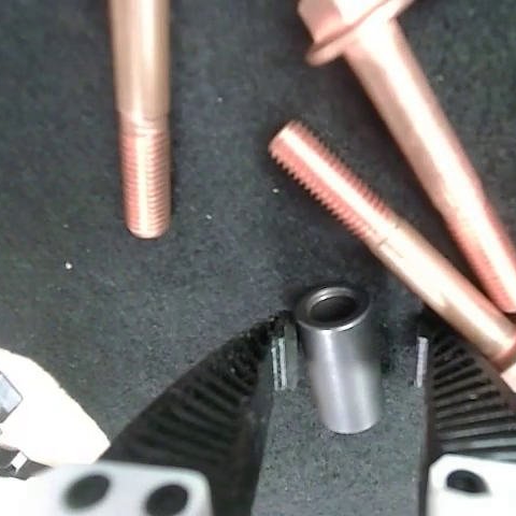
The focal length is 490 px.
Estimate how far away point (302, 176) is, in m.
0.109
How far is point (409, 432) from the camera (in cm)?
16.0
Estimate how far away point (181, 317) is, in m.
0.148
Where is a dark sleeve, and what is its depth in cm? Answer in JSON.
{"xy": [343, 370], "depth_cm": 12.2}
